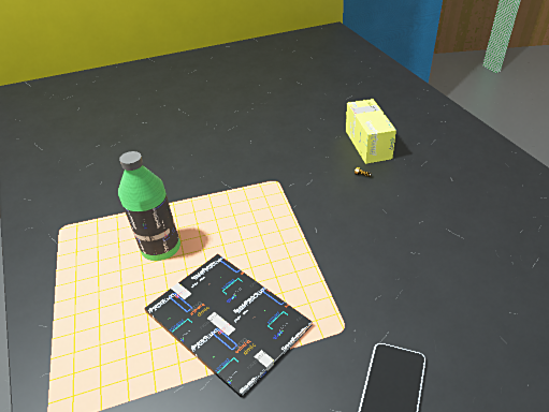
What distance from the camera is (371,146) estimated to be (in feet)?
3.17

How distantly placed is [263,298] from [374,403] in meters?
0.23

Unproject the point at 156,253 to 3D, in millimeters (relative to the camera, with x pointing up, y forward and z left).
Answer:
(-82, 816, 196)

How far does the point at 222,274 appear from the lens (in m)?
0.78

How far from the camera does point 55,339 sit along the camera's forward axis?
2.388 ft

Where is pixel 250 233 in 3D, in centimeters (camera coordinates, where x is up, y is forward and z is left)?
(-5.1, 86.3, 4.1)

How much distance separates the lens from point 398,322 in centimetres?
69.7

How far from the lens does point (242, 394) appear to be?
2.085ft

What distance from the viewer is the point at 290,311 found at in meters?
0.72

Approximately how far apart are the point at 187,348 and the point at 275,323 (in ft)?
0.42

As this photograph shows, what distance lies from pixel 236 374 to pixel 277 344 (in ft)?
0.23

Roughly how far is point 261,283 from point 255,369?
15.8 centimetres

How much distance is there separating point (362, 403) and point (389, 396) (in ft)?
0.12

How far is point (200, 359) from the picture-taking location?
2.213 ft

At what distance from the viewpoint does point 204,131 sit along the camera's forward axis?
1.12 meters

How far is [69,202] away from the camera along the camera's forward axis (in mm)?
960

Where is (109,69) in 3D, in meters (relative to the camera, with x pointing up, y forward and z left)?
(0.382, 1.382, 0.456)
